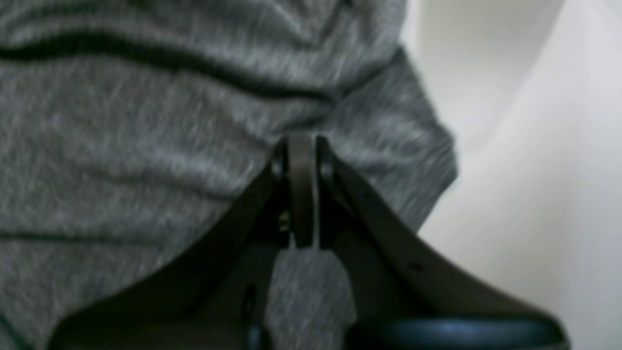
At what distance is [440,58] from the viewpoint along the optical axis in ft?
0.588

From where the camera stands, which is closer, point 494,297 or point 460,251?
point 494,297

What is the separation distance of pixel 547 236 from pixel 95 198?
0.284m

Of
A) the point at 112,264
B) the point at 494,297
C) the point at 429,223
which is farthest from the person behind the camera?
the point at 429,223

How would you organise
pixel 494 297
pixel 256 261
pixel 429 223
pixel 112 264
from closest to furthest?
1. pixel 494 297
2. pixel 256 261
3. pixel 112 264
4. pixel 429 223

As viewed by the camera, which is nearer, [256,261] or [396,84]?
[256,261]

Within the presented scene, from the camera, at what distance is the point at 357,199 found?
80mm

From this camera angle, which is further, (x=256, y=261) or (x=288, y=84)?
(x=288, y=84)

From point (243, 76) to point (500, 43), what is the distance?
190 millimetres

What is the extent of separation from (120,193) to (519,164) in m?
0.249

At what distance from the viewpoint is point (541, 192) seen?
195mm

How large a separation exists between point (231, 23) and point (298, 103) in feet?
0.169

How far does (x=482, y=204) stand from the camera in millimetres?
179

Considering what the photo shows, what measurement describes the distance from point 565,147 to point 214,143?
257mm

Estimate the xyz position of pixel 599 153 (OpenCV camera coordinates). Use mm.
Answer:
(236, -18, 214)

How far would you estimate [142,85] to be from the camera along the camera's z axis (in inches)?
5.06

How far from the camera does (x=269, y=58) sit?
136mm

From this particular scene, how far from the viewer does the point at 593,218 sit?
20.7 cm

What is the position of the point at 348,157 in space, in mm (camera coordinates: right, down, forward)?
(20, -10, 141)

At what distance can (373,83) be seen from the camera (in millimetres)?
151

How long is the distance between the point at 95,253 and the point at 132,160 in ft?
0.148

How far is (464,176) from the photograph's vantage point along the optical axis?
177mm

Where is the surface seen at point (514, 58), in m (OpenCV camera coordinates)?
(0.152, -0.088, 0.197)
